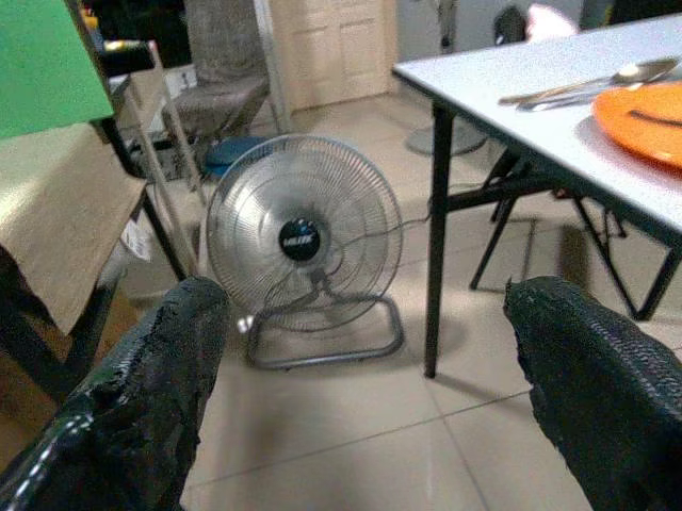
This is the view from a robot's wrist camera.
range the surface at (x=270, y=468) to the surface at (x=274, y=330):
15.8 inches
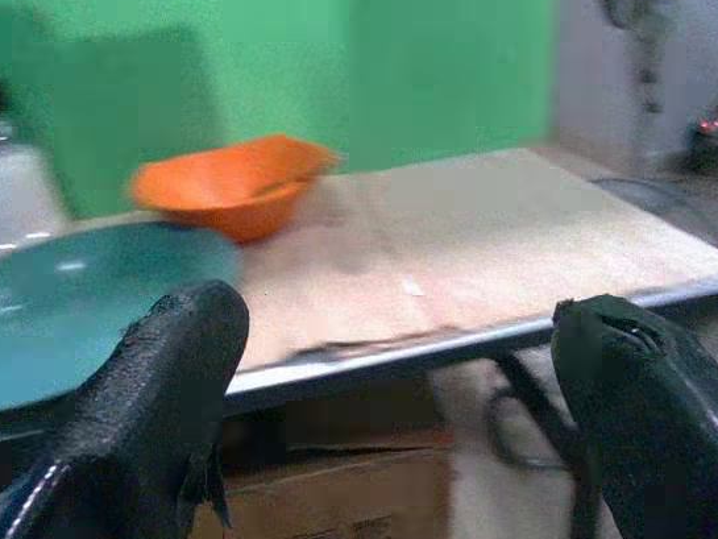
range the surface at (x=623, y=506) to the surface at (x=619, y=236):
15.6 inches
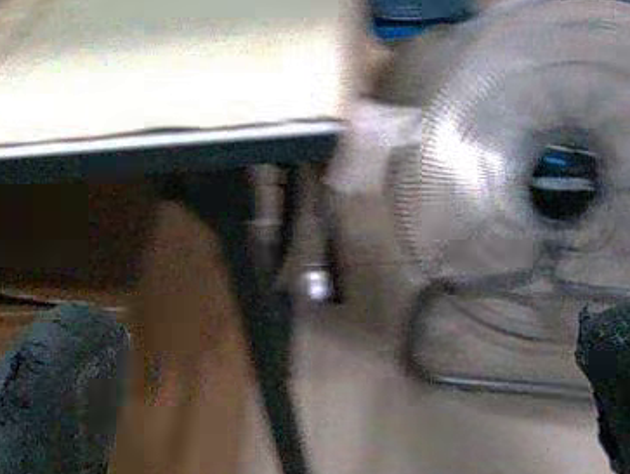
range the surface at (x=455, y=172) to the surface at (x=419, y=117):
3.5 inches
